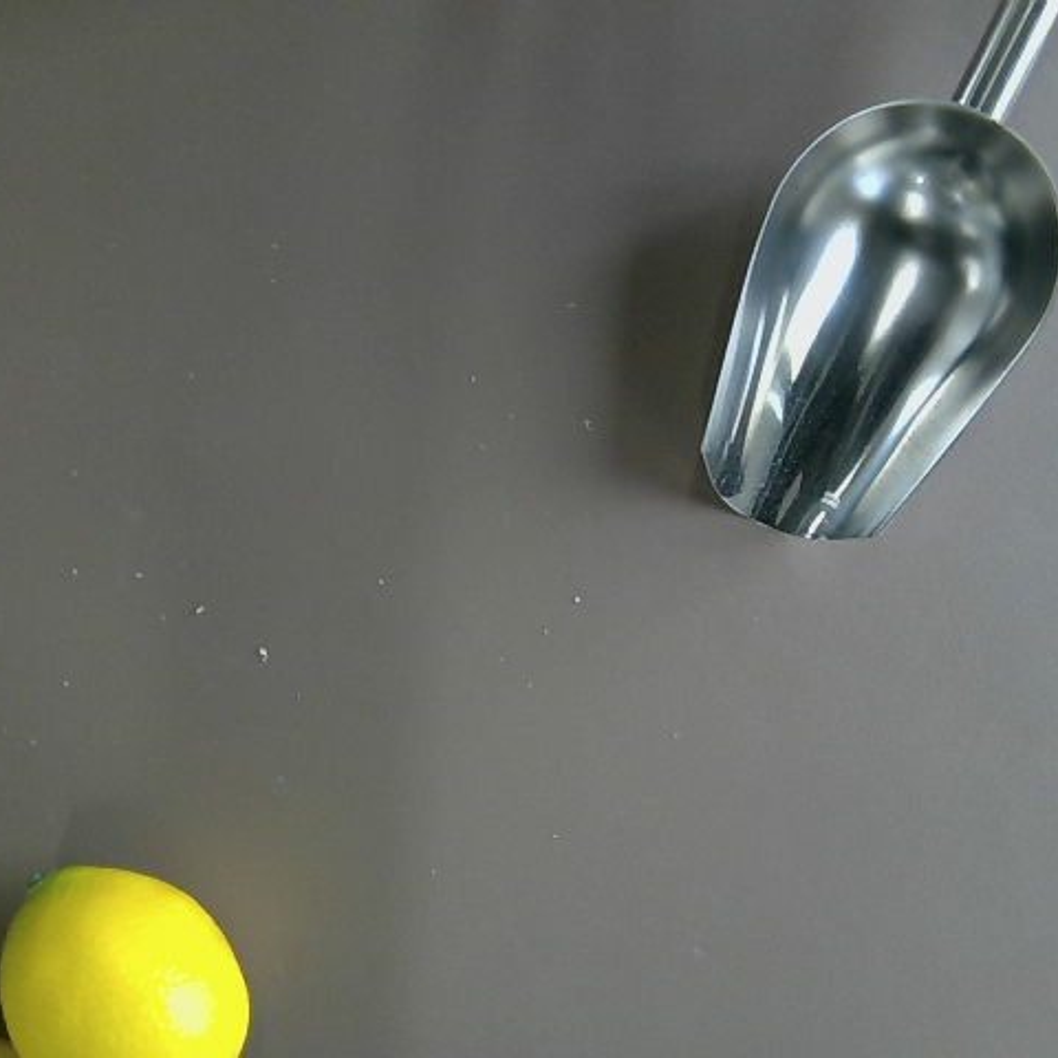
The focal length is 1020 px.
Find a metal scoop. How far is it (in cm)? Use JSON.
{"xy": [902, 270], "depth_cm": 35.1}
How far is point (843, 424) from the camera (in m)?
0.355
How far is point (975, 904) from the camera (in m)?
0.379
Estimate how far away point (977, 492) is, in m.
0.372
